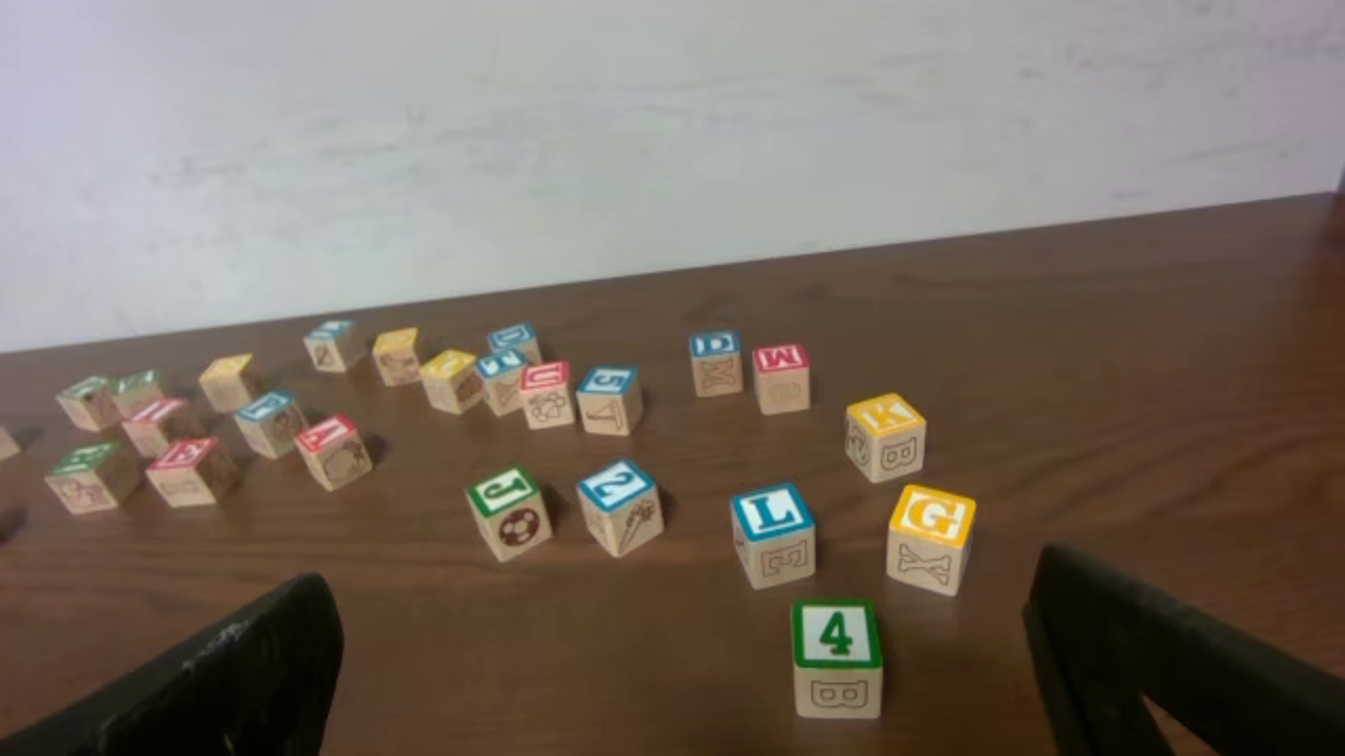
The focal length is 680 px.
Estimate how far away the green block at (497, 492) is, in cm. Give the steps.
Real size ≈ 3.0 cm
Edge pixels: (473, 505), (530, 476)
Size in pixels = √((530 − 473)² + (505 − 476)²) = 64 px
Depth = focal length × real size ÷ size in pixels = 680 × 3.0 ÷ 64 = 31.9 cm
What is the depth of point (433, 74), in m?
0.541
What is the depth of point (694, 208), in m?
0.599
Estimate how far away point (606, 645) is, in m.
0.290
